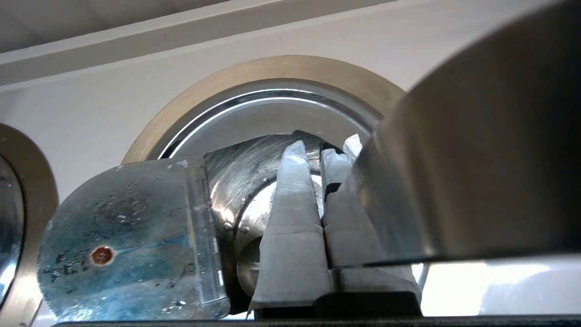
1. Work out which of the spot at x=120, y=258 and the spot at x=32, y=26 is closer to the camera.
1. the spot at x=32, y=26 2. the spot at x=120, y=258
2
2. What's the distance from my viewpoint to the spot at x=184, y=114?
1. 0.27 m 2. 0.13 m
1
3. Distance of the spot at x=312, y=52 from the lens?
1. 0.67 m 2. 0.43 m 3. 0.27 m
3
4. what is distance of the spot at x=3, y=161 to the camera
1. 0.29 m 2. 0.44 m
1
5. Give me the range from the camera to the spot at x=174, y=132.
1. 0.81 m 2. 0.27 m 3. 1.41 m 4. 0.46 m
2
